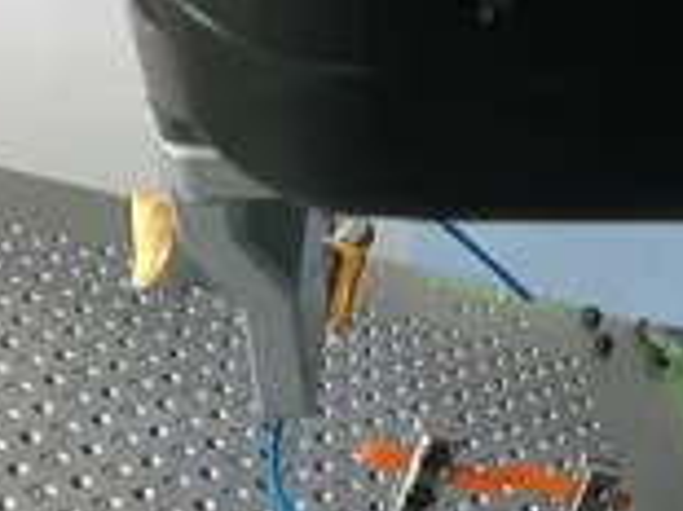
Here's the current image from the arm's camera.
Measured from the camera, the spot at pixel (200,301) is 584 millimeters away.
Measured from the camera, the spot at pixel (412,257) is 701 millimeters away.
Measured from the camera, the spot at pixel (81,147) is 1118 millimeters away.
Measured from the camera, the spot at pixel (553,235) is 752 millimeters away.
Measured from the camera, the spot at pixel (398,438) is 519 millimeters away.
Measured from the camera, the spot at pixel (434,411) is 545 millimeters away.
